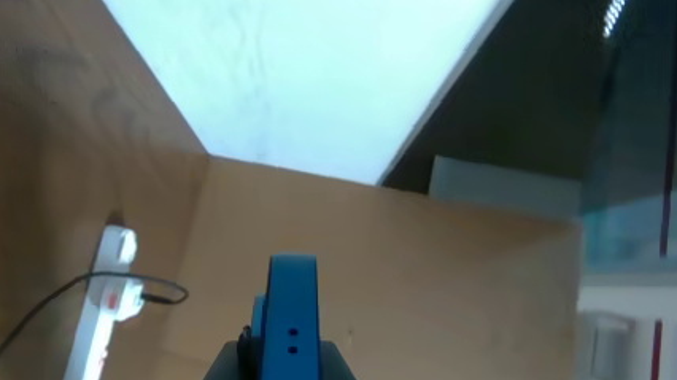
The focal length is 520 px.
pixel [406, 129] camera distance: 70 cm
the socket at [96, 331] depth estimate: 59 cm
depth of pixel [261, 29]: 49 cm
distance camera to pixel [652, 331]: 292 cm
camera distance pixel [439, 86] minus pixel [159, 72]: -10 cm
